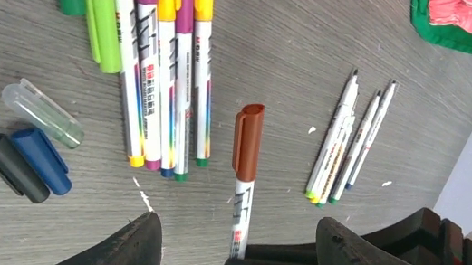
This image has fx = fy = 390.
Operator: Find the true width of the blue cap @ 31,141.
Robot: 15 millimetres
Operator: Can you estimate how far the yellow cap @ 205,14 is from the blue cap @ 31,141?
1) 194 millimetres 2) 72 millimetres 3) 118 millimetres
Robot: 3
Operator: Is the blue cap @ 31,141 or the yellow-capped pen @ 205,69 the nearer one?
1) the yellow-capped pen 2) the blue cap
Robot: 2
Operator: Longest visible extent of the blue cap @ 31,141?
1) 67 millimetres 2) 40 millimetres
Robot: 2
Operator: The black cap @ 2,156 vs the yellow cap @ 205,14, which is nearer the lens?
1) the yellow cap 2) the black cap
Robot: 2
